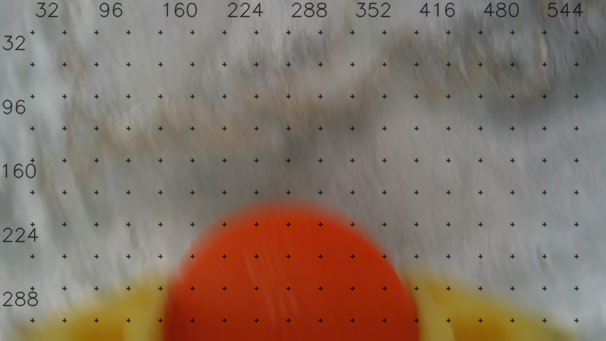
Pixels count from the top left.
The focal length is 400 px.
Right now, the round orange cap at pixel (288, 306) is 2.2 cm from the gripper tips.
